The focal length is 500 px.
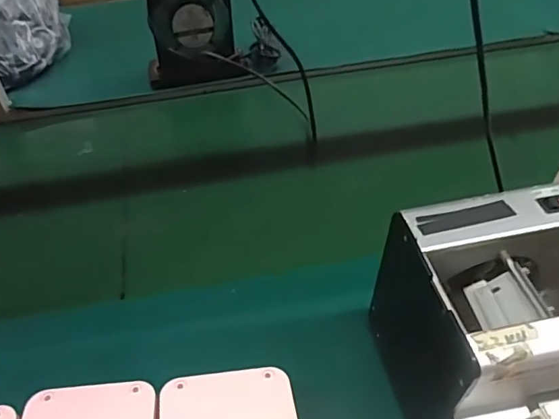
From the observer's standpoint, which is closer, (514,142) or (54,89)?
(514,142)

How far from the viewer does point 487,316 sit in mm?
324

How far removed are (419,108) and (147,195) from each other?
475 millimetres

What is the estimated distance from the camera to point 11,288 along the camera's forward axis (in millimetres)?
608

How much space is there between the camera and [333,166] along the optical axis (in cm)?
66.7

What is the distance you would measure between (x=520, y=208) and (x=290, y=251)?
0.352m

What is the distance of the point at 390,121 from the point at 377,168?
0.230m

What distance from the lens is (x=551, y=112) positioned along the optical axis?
0.667 m

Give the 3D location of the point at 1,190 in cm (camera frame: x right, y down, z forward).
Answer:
(-38.3, -2.5, 67.0)

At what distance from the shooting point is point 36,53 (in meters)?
0.832

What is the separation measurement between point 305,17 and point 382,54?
15.2 centimetres

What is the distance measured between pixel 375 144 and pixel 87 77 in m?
0.498

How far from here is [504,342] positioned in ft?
0.897

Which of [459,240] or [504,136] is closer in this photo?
[459,240]

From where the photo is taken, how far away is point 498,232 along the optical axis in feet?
1.094

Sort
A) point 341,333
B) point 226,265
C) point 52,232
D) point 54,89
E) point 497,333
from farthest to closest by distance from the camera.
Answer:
point 54,89 → point 52,232 → point 226,265 → point 341,333 → point 497,333

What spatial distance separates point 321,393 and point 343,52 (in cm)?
68.2

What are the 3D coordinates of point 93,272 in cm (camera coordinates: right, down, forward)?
(-28.2, 9.5, 72.9)

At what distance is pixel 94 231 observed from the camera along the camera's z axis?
75.7 centimetres

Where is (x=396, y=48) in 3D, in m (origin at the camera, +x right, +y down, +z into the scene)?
(0.202, -0.276, 0.924)

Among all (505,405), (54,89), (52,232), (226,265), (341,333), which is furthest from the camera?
(54,89)

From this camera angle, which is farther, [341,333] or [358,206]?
[358,206]

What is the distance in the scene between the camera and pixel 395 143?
656mm
